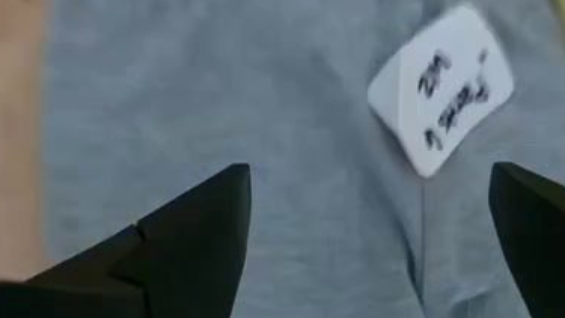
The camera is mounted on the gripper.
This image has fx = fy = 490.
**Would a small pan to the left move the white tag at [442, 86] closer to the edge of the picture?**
yes

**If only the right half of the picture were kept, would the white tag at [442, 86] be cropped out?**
no

